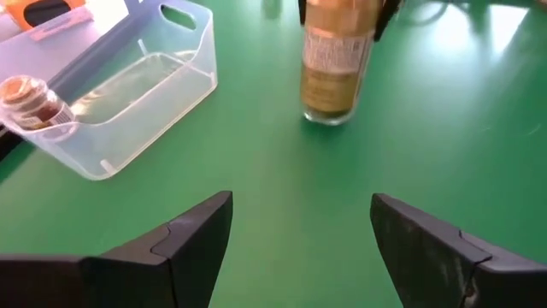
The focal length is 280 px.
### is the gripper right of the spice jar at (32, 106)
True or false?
True.

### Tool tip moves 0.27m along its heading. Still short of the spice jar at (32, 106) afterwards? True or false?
False.

